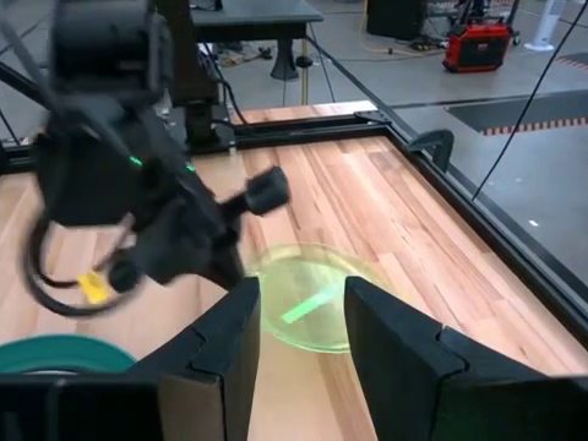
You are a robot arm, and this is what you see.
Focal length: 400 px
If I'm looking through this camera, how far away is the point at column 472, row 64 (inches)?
About 143.3 inches
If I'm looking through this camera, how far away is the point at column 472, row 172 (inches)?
About 91.8 inches
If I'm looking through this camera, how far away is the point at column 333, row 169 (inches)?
About 27.4 inches
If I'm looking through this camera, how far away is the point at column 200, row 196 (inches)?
About 11.4 inches
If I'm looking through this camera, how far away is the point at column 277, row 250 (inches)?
About 20.8 inches
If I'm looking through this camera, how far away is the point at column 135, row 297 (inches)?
About 17.9 inches
